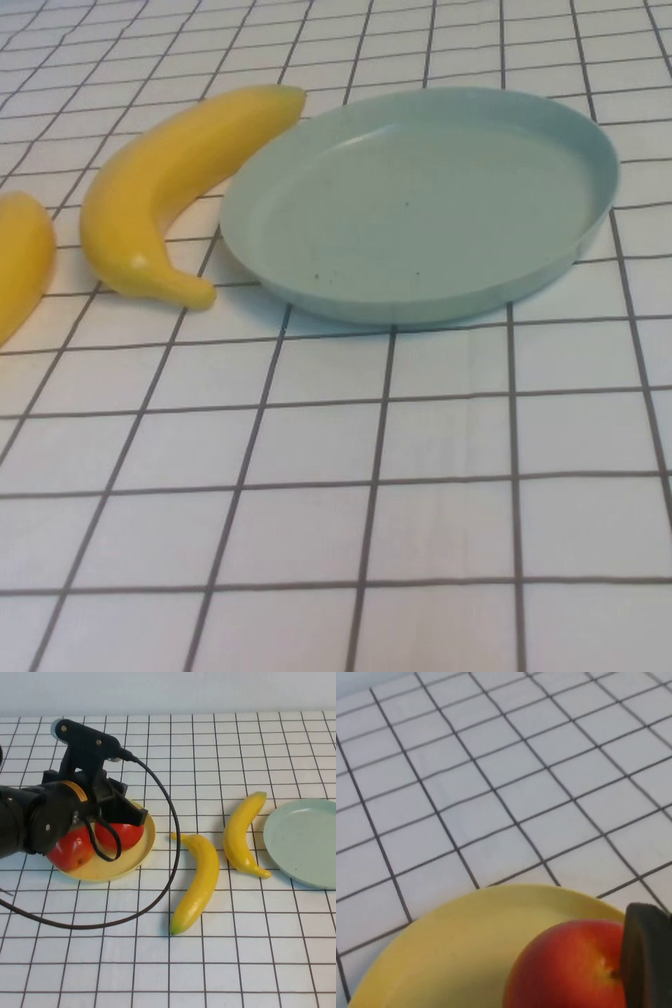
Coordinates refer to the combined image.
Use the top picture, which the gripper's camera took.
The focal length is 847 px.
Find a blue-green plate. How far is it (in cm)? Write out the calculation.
Position in the image: (420, 195)
Endpoints: (228, 248), (619, 165)
Apparent span = √((619 − 228)² + (248 − 165)²) = 400 px
Real span ≈ 18.1 cm
Depth = focal length × real span ÷ apparent span = 847 × 18.1 ÷ 400 = 38.3 cm
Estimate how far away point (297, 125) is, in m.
0.45
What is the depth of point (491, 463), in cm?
29.0
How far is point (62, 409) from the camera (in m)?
0.34
